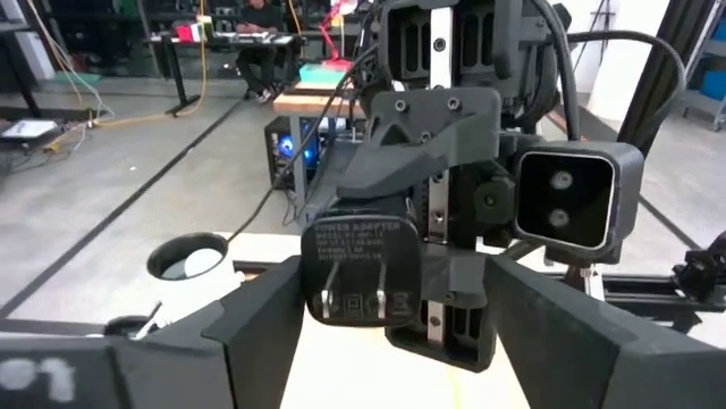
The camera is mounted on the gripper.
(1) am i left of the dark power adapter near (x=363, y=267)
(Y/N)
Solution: N
